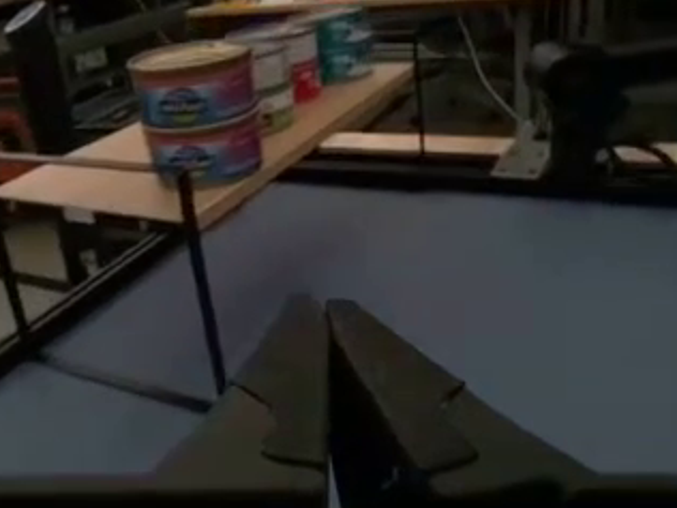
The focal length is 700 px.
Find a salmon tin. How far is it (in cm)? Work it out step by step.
Position in the image: (196, 84)
Opposite edges: (138, 92), (251, 78)
Size in the image = sqrt((251 - 138)**2 + (92 - 78)**2) = 114 px
Physical size ~ 7.6 cm
Depth = focal length * physical size / size in the image = 700 * 7.6 / 114 = 46.7 cm
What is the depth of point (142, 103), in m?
0.478
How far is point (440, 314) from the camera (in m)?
0.566
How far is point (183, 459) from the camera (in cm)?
6.1
